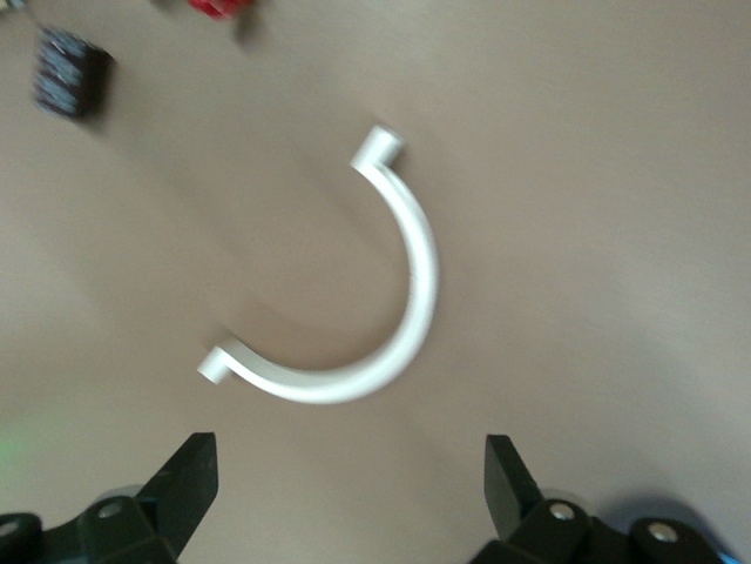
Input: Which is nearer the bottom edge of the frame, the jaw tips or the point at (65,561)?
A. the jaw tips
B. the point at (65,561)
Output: B
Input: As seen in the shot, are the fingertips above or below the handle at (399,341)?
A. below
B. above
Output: A
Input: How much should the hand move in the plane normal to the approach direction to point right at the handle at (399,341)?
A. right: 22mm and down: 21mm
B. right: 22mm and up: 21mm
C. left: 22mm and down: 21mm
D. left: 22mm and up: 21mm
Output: B
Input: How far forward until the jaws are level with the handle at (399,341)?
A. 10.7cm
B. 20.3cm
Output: A
